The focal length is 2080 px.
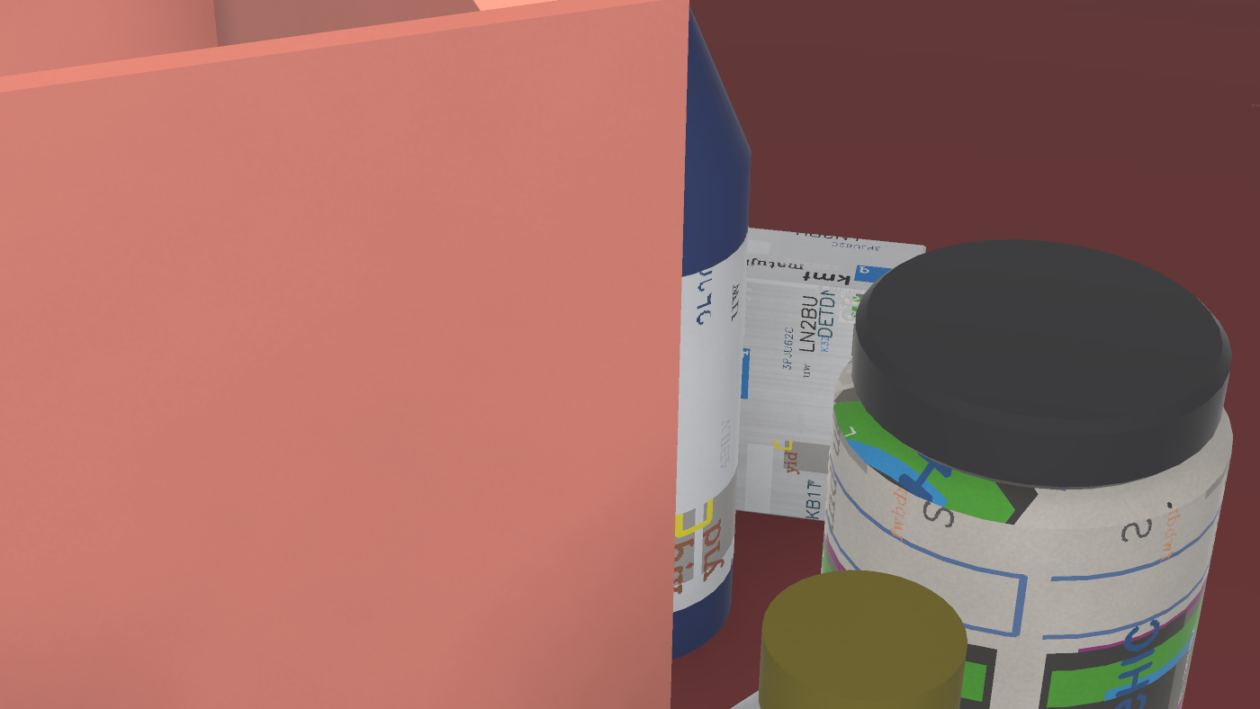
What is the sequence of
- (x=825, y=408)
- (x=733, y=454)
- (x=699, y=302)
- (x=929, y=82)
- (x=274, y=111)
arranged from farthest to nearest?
(x=929, y=82), (x=825, y=408), (x=733, y=454), (x=699, y=302), (x=274, y=111)

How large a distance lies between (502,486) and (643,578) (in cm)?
3.5

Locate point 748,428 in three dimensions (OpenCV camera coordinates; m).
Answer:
(0.031, 0.020, 0.549)

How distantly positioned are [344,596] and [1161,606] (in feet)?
0.51

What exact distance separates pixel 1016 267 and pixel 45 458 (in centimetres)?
19.8

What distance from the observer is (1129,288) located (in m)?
0.40

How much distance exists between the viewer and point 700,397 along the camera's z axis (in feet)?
1.56

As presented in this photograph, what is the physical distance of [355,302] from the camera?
302mm

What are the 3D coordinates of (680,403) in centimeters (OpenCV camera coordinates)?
(1.2, 1.1, 47.2)

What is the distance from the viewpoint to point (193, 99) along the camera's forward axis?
277 mm

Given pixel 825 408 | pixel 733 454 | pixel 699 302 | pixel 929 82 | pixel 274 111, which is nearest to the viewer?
pixel 274 111

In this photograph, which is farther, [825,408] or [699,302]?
[825,408]

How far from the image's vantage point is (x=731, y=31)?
2.783 feet

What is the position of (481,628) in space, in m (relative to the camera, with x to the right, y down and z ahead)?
(-0.025, 0.045, 0.342)

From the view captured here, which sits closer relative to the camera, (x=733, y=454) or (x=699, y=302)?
(x=699, y=302)

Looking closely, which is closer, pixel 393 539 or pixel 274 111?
pixel 274 111

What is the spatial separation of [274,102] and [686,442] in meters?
0.21

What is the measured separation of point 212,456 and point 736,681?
0.742 ft

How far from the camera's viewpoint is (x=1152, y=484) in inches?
14.74

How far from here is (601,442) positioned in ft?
1.09

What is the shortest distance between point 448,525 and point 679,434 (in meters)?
0.15

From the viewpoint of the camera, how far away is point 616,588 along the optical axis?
34.9 centimetres

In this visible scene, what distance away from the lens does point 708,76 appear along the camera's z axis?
0.45 meters
